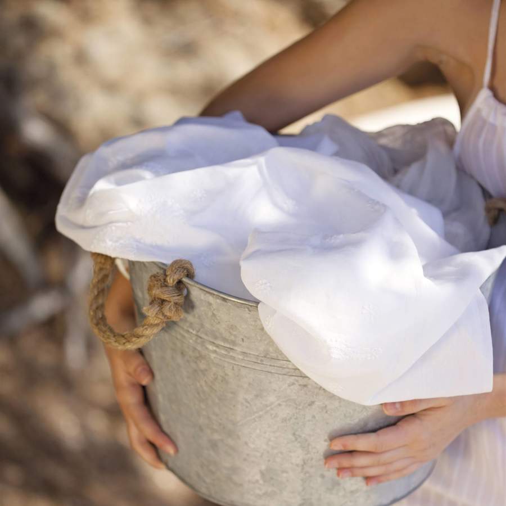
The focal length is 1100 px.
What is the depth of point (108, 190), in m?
1.11
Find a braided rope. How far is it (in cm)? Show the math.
Location: (153, 311)
Opposite edges: (89, 317), (194, 276)
Apparent span = √((194 − 89)² + (317 − 276)²) = 113 px
Physical span ≈ 11.0 cm
Depth = focal length × physical span ÷ apparent span = 1100 × 11.0 ÷ 113 = 107.1 cm
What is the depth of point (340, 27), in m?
1.42
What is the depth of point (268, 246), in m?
1.04
